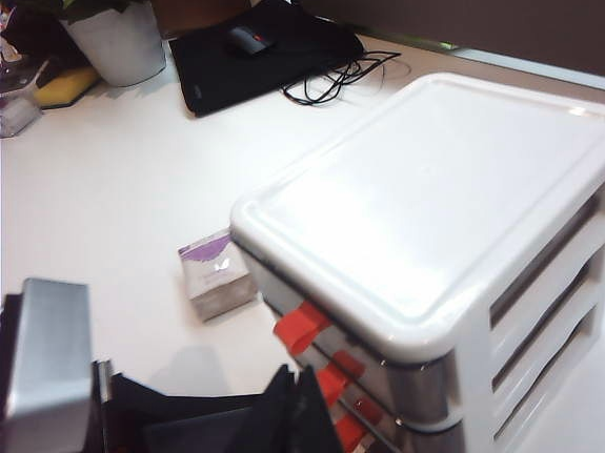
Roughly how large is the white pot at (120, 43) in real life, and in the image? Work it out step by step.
Physical size ≈ 13.6 cm
Edges: (106, 11), (125, 85)
Size in pixels = √((125 - 106)² + (85 - 11)²) = 76 px
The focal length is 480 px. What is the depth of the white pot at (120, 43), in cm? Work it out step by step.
Depth = focal length · physical size / size in pixels = 480 · 13.6 / 76 = 85.9 cm
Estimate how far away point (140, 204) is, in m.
0.557
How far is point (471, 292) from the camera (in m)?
0.168
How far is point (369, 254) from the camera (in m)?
0.193
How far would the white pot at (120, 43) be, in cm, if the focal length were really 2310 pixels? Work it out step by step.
Depth = focal length · physical size / size in pixels = 2310 · 13.6 / 76 = 413.4 cm
